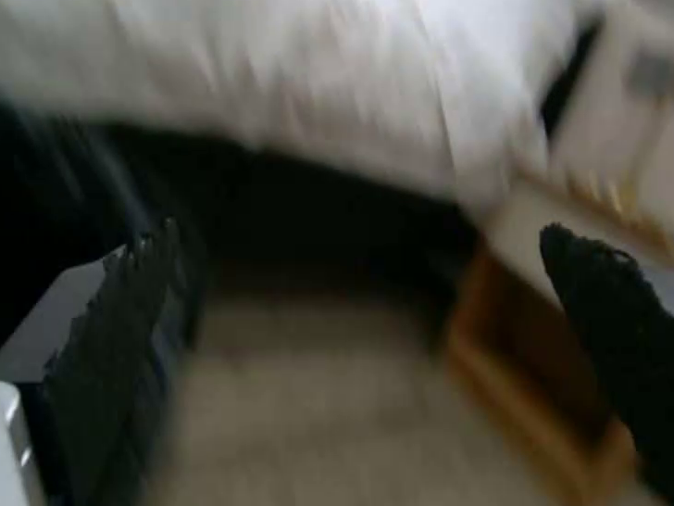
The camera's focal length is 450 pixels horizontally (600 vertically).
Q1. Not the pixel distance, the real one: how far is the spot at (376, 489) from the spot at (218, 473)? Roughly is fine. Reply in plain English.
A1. Close to 26 cm.

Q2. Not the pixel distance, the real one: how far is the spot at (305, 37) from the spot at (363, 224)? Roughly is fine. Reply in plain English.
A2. Close to 37 cm.

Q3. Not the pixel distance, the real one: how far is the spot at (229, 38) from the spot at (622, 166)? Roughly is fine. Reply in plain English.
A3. Close to 113 cm.

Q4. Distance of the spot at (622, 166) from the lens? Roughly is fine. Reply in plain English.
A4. Its depth is about 123 cm.

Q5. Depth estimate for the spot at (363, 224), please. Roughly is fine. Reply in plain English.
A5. About 94 cm.

